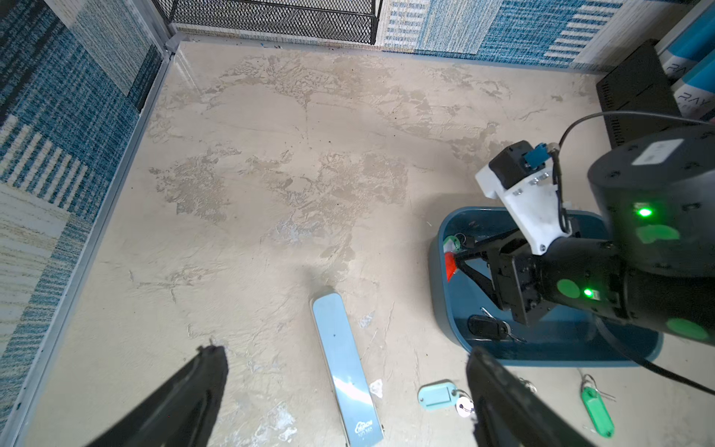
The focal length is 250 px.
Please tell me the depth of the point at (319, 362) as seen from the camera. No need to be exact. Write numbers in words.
two hundred ninety-nine millimetres

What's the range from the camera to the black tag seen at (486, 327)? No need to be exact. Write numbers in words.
three hundred twenty millimetres

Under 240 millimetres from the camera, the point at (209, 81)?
no

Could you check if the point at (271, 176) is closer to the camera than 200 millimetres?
no

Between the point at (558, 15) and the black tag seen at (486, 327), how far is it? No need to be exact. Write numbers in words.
five hundred twenty-eight millimetres

